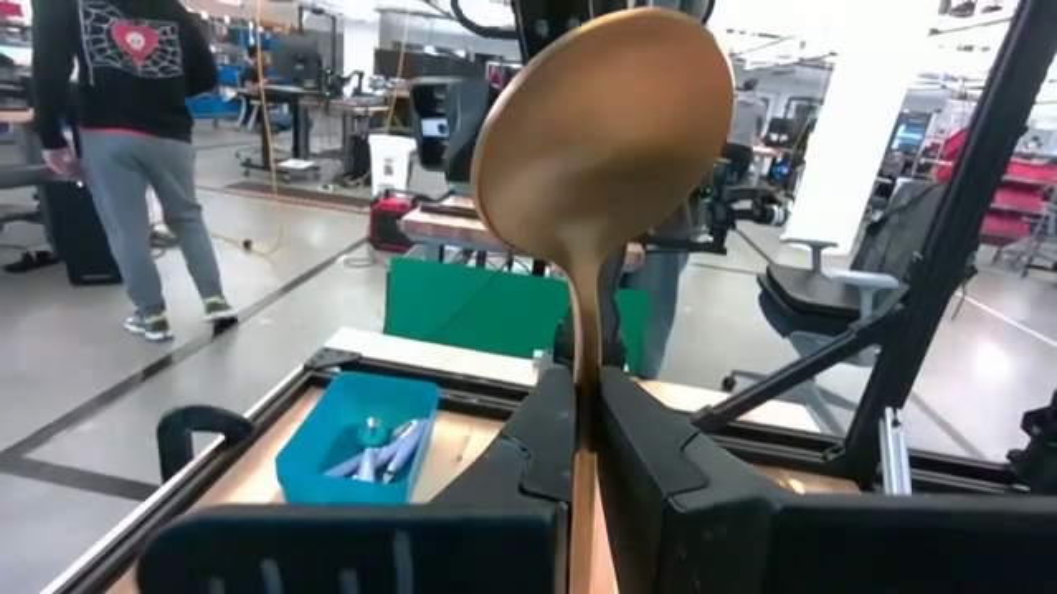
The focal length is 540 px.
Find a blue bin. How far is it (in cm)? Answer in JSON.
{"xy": [398, 401], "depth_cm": 66.6}
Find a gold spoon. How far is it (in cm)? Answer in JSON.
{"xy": [606, 124], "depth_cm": 8.6}
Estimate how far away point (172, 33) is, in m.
2.13
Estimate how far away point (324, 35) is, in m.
5.08
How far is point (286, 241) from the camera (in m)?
4.10
